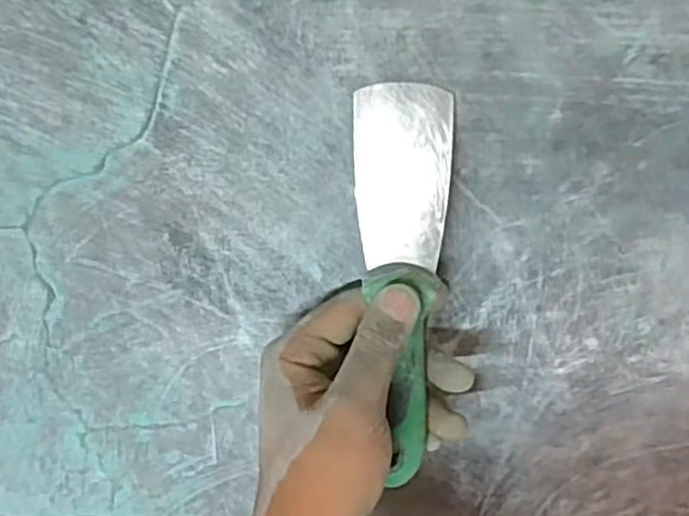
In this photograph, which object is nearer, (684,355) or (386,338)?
(386,338)

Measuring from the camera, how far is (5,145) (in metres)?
0.317

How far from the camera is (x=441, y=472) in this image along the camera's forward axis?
1.247 feet

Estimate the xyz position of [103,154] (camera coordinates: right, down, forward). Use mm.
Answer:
(-107, -46, 312)

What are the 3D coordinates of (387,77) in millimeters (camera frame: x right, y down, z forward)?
(17, -73, 283)

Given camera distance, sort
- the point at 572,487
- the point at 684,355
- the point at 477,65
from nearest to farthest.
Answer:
the point at 477,65 < the point at 684,355 < the point at 572,487

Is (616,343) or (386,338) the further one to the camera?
(616,343)

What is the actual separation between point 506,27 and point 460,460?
22.3cm

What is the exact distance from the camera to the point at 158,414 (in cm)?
38.2

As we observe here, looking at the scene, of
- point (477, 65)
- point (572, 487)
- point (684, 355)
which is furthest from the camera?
point (572, 487)

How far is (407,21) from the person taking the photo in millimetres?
271

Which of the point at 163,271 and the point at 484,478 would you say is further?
the point at 484,478

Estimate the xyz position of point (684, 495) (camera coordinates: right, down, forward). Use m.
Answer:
(0.178, 0.124, 0.367)

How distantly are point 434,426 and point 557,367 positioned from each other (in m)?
0.068

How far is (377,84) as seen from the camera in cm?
28.4

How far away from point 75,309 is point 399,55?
0.205 meters

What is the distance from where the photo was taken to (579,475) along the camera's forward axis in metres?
0.368

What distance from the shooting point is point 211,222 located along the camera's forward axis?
1.065 ft

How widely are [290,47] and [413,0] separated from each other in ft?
0.169

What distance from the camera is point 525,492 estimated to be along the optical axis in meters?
0.381

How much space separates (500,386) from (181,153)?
19.0cm

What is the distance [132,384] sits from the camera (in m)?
0.375

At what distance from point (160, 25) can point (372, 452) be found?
0.189 m
